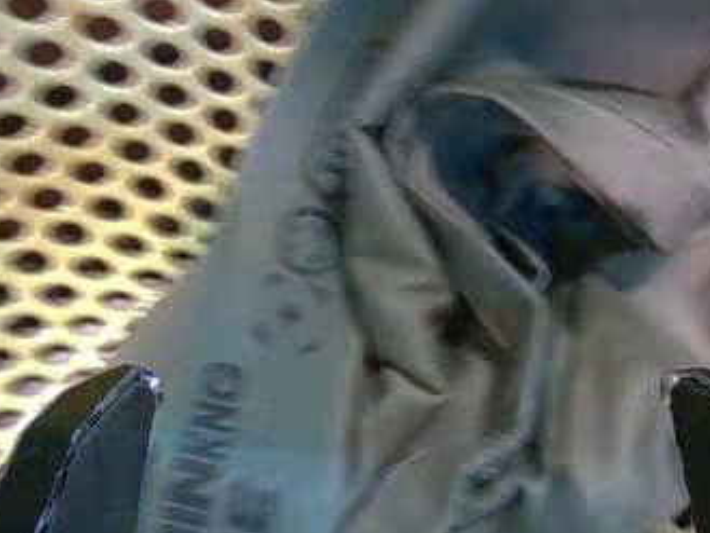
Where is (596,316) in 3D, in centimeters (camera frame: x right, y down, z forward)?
(4.8, 1.0, 17.7)

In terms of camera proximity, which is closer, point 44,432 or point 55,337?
point 44,432

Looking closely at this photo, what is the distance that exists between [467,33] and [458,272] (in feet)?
0.146

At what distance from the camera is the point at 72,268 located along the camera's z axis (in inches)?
7.56

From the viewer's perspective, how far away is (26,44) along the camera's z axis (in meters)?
0.186

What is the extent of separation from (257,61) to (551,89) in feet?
0.230

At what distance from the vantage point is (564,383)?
173 mm

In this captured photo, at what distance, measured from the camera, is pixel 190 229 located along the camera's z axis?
198mm

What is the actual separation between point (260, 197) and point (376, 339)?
0.037m

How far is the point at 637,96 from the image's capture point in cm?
17.0

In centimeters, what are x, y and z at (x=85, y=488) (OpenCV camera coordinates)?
(-2.6, 2.2, 8.5)

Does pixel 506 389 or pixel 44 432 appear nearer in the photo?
pixel 44 432

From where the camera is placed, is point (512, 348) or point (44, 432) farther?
point (512, 348)

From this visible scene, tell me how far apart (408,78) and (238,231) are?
0.046m

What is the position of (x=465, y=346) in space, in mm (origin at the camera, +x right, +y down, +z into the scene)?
(22, 16, 177)

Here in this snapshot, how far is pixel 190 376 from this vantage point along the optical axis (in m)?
0.171

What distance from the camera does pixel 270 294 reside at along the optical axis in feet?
0.581

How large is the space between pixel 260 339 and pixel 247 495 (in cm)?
3.0

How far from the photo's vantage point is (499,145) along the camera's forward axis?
0.560 ft

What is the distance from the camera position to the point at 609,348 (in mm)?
174

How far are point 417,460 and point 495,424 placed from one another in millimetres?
16
